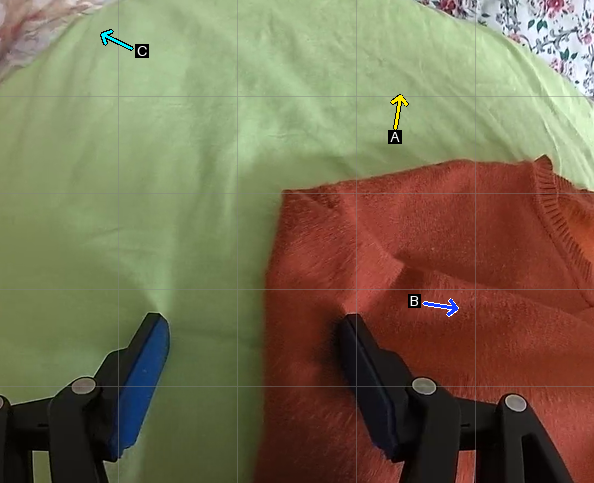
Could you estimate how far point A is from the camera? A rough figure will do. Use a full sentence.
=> From the lens, point A is about 20cm away.
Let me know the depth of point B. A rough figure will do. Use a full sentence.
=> Point B appears at a camera distance of 13cm.
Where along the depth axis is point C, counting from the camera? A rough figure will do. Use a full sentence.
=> As far as I can tell, point C is 20cm from the camera.
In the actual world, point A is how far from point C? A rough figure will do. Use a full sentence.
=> Point A and point C are 23cm apart.
